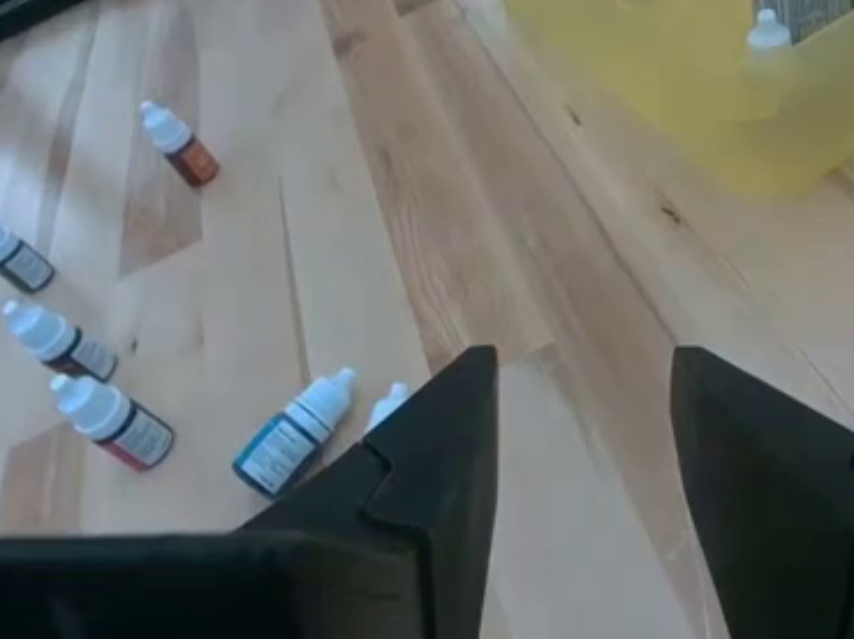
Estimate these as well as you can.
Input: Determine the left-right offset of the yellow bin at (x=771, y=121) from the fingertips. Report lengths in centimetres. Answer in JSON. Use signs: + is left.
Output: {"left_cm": -6.8}
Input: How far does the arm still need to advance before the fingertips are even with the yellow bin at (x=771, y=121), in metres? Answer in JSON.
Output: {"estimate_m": 0.133}
